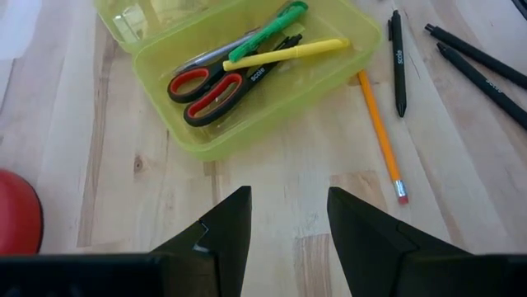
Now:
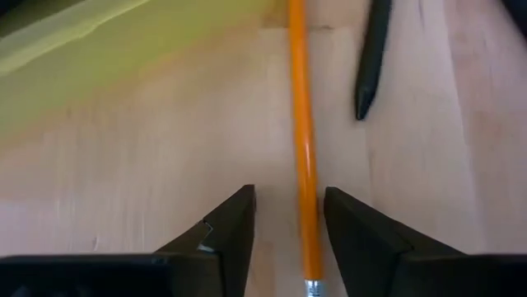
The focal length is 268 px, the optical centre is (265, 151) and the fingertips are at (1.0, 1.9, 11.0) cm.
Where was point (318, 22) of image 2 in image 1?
[373, 81]
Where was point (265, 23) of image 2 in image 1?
[350, 84]
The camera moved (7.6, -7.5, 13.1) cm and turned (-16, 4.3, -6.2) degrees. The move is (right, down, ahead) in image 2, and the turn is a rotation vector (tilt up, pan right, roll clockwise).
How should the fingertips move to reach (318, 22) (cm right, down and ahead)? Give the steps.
In image 1: (373, 81)
Lens distortion: small
Without the rotation = (373, 81) rotated by (16, -4.3, 6.2) degrees = (373, 9)
Disparity in x = 373 - 318 = 55 px
Pixels from centre = 373 - 265 = 108 px
Depth = (focal length × move right - pixels from centre × move ahead) / disparity = (268 × 7.6 - 108 × 13.1) / 55 = (2036.8 - 1414.8) / 55 = 622 / 55 = 11.3 cm
Right of the camera = (x - centre x) × depth / focal length = (318 - 265) × 11.3 / 268 = 2.2 cm
Down from the camera = (y - centre y) × depth / focal length = (22 - 151) × 11.3 / 268 = -5.4 cm
From the fingertips = (right, down, depth) - fingertips = (2.2, -5.4, 11.3) - (1.0, 1.9, 11.0) = (1.2, -7.3, 0.3) cm
Between the fingers? no
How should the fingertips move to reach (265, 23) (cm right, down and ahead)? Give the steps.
In image 1: (350, 84)
Lens distortion: small
Without the rotation = (350, 84) rotated by (16, -4.3, 6.2) degrees = (348, 9)
Disparity in x = 348 - 265 = 83 px
Pixels from centre = 348 - 265 = 83 px
Depth = (focal length × move right - pixels from centre × move ahead) / disparity = (268 × 7.6 - 83 × 13.1) / 83 = (2036.8 - 1087.3) / 83 = 949.5 / 83 = 11.4 cm
Right of the camera = (x - centre x) × depth / focal length = (265 - 265) × 11.4 / 268 = 0.0 cm
Down from the camera = (y - centre y) × depth / focal length = (23 - 151) × 11.4 / 268 = -5.4 cm
From the fingertips = (right, down, depth) - fingertips = (0.0, -5.4, 11.4) - (1.0, 1.9, 11.0) = (-1.0, -7.3, 0.4) cm
Between the fingers? no
